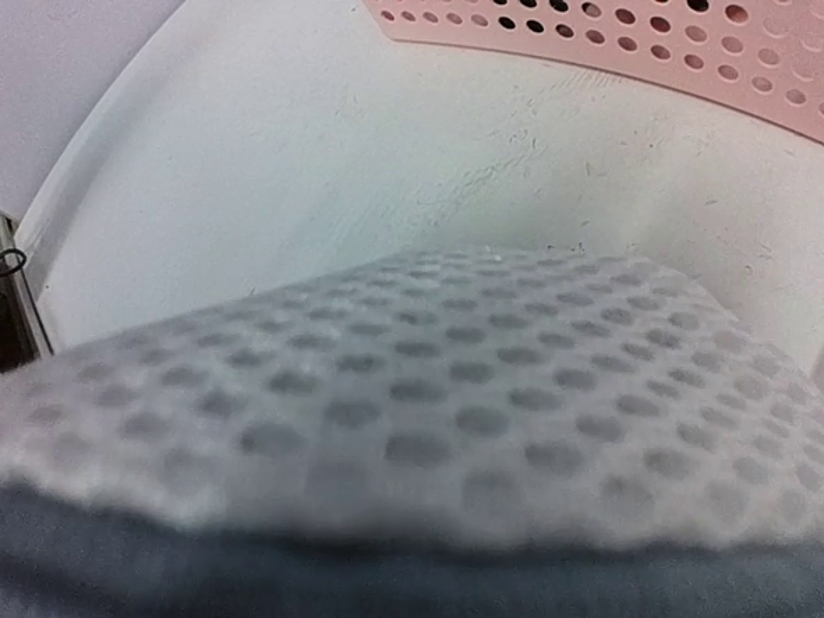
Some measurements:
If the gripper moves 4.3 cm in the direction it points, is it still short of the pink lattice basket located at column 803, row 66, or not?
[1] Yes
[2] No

1

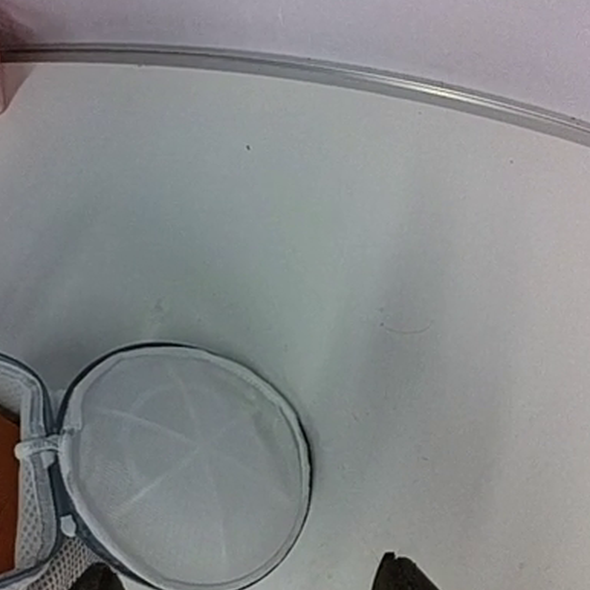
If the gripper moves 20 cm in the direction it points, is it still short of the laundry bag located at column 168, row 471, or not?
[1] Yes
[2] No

2

